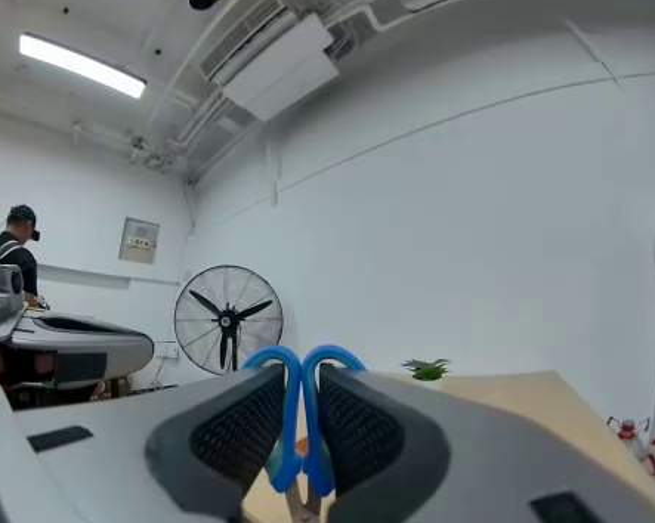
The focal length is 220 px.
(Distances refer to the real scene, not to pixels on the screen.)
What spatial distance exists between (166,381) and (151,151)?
283.8 centimetres

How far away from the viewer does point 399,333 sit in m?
1.108

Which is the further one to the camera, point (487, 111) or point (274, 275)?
point (274, 275)

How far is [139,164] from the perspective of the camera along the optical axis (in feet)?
7.085

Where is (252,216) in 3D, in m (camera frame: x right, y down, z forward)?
(-0.685, -0.412, 1.940)

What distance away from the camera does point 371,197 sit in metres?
1.312

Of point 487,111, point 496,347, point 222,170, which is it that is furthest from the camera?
point 222,170

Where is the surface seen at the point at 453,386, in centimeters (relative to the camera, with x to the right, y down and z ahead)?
(52.1, 51.0, 80.2)

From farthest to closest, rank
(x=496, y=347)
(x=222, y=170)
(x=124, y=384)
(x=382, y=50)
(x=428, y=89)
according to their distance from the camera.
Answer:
(x=222, y=170) → (x=124, y=384) → (x=382, y=50) → (x=428, y=89) → (x=496, y=347)

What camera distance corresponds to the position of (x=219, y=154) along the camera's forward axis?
2321mm

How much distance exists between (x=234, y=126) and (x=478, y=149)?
2.256 metres

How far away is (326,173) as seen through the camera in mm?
1547

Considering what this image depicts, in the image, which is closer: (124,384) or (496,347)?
(496,347)

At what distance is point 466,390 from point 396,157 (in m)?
1.237

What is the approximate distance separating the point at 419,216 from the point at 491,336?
2.217 ft

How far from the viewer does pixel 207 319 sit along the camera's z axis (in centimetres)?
136.8

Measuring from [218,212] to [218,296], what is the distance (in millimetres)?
1311

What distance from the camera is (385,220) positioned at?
4.088 feet

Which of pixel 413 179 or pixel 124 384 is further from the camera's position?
pixel 124 384

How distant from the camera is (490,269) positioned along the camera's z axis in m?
0.917

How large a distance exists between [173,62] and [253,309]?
233.2 centimetres

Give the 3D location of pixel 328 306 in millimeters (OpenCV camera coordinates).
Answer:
(11, 279, 1367)

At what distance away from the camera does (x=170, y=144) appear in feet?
6.683
